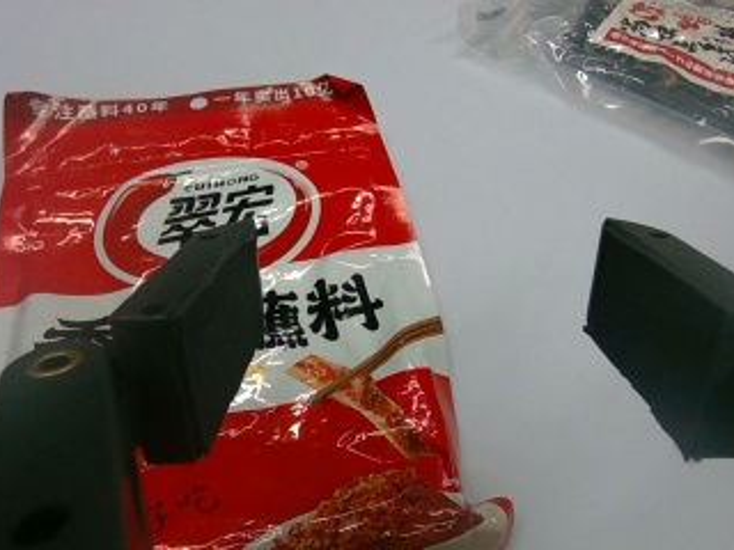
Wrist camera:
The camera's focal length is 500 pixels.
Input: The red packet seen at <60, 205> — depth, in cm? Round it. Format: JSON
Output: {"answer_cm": 20}
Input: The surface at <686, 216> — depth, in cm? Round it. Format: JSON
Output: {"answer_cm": 23}
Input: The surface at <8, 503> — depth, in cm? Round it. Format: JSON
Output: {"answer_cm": 5}
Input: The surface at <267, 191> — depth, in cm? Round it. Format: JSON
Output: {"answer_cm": 21}
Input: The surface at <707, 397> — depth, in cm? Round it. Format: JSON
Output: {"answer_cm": 8}
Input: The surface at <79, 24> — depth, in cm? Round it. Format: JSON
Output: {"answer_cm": 30}
